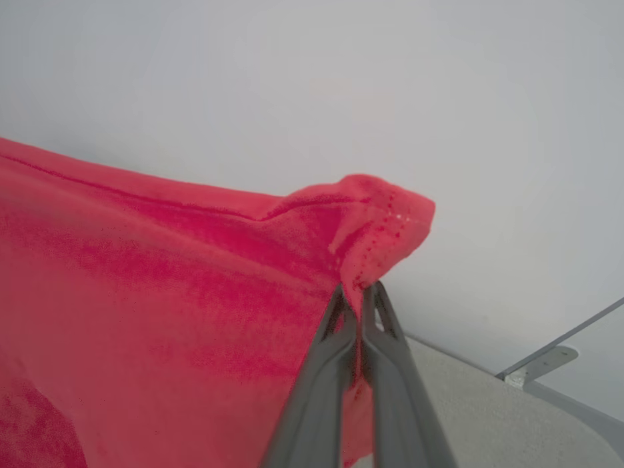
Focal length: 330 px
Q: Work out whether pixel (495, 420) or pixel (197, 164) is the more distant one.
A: Pixel (197, 164)
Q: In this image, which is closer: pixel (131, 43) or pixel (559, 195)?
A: Pixel (559, 195)
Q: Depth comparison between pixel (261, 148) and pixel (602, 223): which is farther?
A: Pixel (261, 148)
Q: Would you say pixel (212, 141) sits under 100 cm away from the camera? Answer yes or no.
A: Yes
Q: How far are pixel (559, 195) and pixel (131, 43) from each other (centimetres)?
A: 53.8 cm
